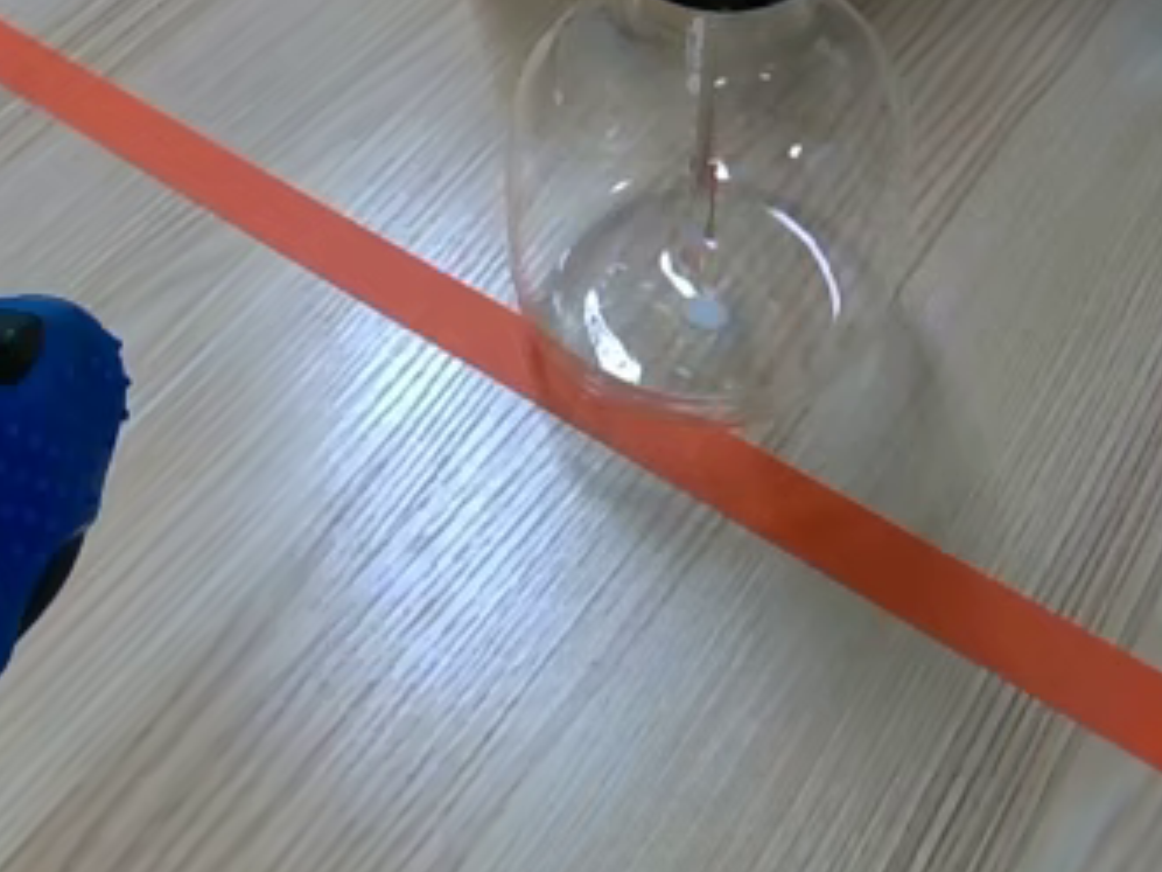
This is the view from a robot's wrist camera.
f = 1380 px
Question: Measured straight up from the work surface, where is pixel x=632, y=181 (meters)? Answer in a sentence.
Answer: It's 0.066 m up.

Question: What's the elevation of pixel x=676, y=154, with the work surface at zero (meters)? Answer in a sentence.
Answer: It's 0.072 m up.

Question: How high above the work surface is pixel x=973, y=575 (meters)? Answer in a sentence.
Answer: It's 0.000 m up.

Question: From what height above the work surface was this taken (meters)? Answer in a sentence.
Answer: The camera is at 0.289 m.

